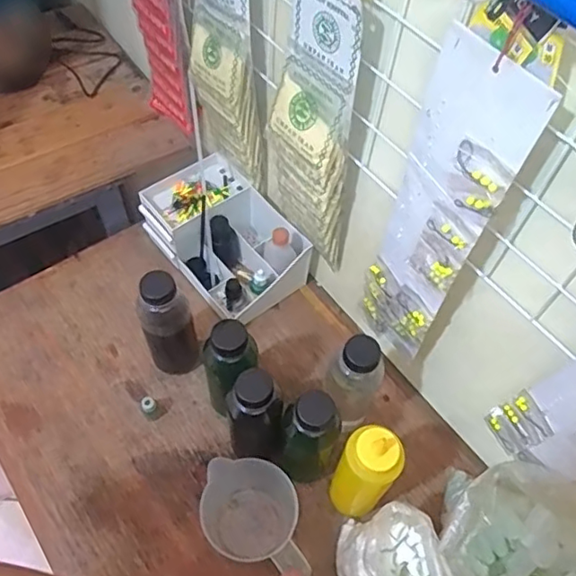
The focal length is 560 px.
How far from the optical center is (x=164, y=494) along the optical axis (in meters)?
0.69

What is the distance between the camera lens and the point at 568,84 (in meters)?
0.39

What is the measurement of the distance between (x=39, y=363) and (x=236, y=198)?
14.26 inches

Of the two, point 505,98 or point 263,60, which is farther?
point 263,60

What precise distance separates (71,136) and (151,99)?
14.4cm

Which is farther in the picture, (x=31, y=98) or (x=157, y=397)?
(x=31, y=98)

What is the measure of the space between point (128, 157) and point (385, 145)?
450 millimetres

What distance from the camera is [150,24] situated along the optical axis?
2.552 feet

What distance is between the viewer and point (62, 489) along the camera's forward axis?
2.265 ft

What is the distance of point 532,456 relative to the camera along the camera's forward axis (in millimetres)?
604

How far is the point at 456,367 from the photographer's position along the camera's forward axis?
2.441 ft

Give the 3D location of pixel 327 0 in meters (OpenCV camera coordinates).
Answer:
(0.034, -0.252, 0.494)

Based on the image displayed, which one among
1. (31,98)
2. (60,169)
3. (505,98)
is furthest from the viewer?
(31,98)

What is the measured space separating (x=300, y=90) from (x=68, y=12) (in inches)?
29.17

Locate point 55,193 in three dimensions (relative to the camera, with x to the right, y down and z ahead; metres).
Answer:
(-0.341, -0.139, 0.824)

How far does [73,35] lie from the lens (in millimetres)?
991

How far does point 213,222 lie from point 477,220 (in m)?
0.44

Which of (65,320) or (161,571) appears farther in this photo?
(65,320)

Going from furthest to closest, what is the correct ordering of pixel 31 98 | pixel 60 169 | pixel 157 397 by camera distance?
pixel 31 98
pixel 60 169
pixel 157 397

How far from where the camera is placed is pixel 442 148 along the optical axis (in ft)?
1.52

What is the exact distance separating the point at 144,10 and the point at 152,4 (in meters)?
0.03

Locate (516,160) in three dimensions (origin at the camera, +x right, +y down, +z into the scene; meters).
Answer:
(0.167, -0.094, 0.413)

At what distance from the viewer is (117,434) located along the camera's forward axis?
2.391 ft
